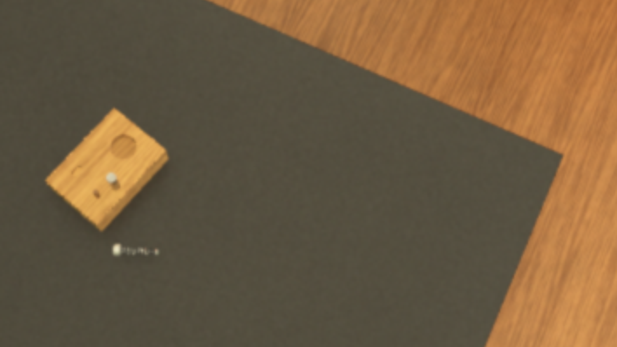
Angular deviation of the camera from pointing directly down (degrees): 19
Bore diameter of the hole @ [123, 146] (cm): 3
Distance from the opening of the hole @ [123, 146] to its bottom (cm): 1
